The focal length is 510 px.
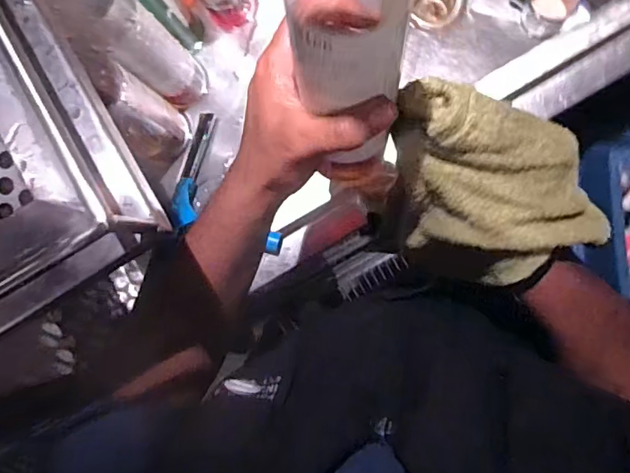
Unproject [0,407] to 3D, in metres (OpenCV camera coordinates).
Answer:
(-0.275, 0.149, 0.469)

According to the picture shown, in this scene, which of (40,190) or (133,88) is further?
(133,88)

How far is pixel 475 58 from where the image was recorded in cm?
91.1

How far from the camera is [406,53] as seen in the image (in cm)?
93.5

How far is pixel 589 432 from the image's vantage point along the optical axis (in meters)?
0.35

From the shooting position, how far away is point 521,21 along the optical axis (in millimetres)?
904

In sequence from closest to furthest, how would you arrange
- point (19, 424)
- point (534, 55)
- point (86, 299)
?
1. point (19, 424)
2. point (86, 299)
3. point (534, 55)

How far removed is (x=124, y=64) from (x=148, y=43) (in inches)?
1.37

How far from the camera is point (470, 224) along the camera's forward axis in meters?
0.35

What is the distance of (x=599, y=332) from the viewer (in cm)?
36.2

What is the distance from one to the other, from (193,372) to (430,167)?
0.24m

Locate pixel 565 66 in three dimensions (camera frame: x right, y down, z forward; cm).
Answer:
(29.8, -20.2, 59.2)

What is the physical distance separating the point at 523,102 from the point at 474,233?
331mm

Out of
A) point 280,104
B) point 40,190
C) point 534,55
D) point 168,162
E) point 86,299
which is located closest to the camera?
point 40,190

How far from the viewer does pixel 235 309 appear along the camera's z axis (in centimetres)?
40.6

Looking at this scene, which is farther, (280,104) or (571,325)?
(571,325)

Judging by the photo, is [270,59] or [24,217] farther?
[270,59]

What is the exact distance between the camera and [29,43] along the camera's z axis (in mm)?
275

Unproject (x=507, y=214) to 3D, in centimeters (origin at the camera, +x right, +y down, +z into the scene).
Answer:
(12.6, -1.5, 33.0)

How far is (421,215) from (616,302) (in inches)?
6.04

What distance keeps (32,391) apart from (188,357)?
0.18 m

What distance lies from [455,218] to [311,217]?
30.3 cm

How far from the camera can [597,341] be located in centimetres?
36.2
